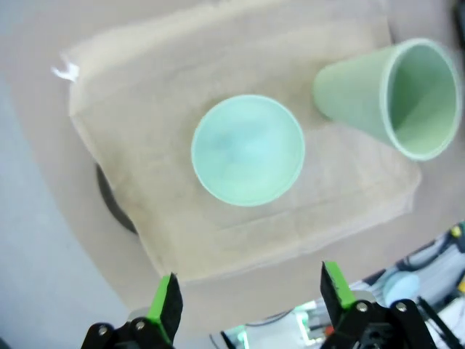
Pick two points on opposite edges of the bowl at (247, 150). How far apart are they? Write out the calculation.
Real size ≈ 12.4 cm
Edges: (248, 94), (248, 206)
Apparent size = 206 - 94 = 112 px
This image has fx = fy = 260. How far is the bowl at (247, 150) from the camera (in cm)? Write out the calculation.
Depth = focal length × real size / apparent size = 260 × 12.4 / 112 = 28.8 cm
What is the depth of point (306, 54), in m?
0.289
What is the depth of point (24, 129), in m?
0.265
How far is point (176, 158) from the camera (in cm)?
31.3
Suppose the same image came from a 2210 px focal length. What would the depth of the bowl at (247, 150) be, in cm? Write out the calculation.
Depth = focal length × real size / apparent size = 2210 × 12.4 / 112 = 244.7 cm
